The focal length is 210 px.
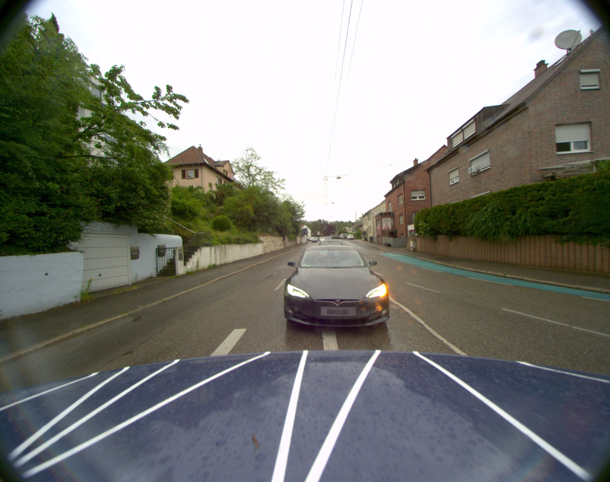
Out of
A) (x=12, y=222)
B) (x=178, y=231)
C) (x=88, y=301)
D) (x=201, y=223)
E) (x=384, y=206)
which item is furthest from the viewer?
(x=384, y=206)

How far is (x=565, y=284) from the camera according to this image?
303 inches

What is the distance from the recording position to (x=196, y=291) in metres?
8.22

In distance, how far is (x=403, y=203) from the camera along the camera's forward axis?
29497 millimetres

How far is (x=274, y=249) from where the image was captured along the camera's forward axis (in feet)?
97.2

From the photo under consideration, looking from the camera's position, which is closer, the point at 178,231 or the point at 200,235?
the point at 200,235

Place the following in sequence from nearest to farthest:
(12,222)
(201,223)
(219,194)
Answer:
(12,222)
(201,223)
(219,194)

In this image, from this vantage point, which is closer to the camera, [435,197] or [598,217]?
[598,217]

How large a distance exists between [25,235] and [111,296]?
9.78ft

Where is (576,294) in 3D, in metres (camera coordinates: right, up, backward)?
(8.46, -1.61, -6.69)

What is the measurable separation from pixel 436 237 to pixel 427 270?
641cm

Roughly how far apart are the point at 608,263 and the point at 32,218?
738 inches

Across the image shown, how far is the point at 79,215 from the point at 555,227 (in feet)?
58.1

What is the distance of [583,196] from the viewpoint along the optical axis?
8.49 meters

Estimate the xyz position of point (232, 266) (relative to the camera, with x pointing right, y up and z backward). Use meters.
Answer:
(-5.15, -1.63, -14.95)

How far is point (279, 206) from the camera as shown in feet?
104

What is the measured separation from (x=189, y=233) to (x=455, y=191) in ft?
69.9

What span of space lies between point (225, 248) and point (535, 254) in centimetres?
1774

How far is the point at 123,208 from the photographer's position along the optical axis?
823 cm

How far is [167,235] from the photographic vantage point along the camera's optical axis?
12.1 m

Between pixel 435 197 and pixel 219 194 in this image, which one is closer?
pixel 435 197

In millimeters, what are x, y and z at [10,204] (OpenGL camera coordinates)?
(-6657, 865, -4831)

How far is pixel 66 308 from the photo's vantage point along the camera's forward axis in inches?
236
